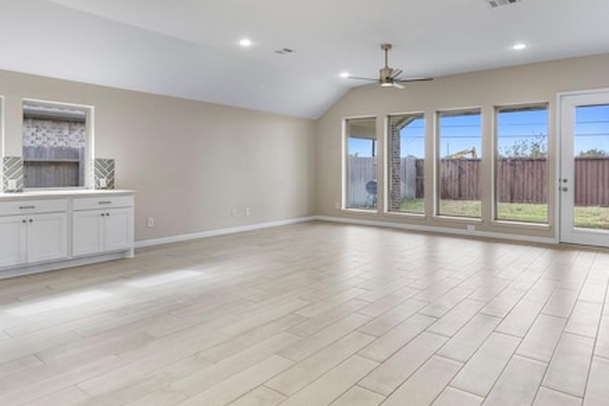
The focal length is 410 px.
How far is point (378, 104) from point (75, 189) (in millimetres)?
5745

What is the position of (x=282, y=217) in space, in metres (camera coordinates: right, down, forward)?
(-0.47, 0.29, 8.78)

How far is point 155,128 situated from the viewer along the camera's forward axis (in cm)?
633

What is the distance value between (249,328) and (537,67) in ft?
20.3

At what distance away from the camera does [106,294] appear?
3890 mm

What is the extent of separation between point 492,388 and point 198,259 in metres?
3.92

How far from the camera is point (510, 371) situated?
8.11 feet

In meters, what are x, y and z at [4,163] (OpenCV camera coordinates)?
(-3.67, -0.49, 4.88)

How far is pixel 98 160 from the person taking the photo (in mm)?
5654

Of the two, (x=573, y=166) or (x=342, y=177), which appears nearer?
(x=573, y=166)

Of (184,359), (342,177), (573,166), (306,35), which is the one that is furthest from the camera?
(342,177)

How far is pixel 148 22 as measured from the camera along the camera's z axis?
15.0 ft

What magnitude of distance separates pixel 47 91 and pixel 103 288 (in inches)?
113

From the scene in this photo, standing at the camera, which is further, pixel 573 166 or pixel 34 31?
pixel 573 166

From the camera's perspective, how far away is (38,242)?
4.55 meters

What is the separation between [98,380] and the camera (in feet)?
7.63

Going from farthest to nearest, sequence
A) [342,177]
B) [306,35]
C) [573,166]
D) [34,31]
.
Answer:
1. [342,177]
2. [573,166]
3. [306,35]
4. [34,31]

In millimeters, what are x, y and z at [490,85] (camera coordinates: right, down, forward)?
(3174, -2028, 6927)

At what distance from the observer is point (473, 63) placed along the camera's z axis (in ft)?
21.3

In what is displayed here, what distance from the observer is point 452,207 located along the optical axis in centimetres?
763

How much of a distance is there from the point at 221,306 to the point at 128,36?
3.53m

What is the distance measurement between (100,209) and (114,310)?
84.0 inches
